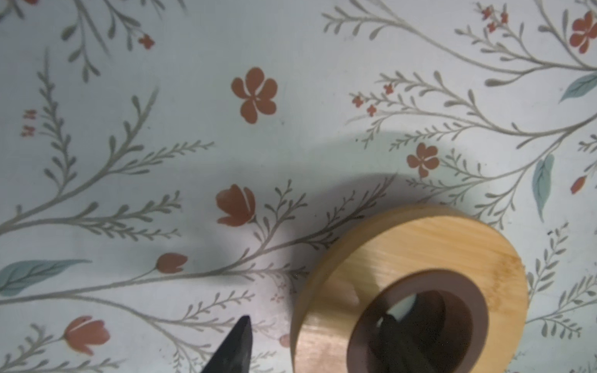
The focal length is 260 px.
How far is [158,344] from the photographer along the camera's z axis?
113 mm

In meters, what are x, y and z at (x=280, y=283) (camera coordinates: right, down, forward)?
(-0.007, 0.040, 0.114)

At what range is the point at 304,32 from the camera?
9.2cm

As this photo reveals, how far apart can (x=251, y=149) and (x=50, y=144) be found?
64 millimetres

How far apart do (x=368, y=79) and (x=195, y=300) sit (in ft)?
0.357

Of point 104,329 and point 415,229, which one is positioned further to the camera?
point 104,329

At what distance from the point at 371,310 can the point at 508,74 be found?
11.0cm

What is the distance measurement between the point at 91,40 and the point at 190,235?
0.067 meters

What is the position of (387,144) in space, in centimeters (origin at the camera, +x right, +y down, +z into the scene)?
(3.8, -1.6, 10.6)

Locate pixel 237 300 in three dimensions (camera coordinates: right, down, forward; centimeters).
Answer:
(-2.6, 4.6, 11.3)

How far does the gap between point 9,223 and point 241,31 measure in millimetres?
99

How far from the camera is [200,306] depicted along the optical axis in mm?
111

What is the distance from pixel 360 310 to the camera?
3.60 inches

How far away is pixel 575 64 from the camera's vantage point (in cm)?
10.9

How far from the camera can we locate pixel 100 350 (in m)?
0.110

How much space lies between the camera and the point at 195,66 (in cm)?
9.0

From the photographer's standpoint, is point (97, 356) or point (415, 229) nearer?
point (415, 229)

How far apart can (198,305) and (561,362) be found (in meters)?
0.223

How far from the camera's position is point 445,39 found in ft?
0.324

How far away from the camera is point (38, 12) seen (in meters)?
0.081
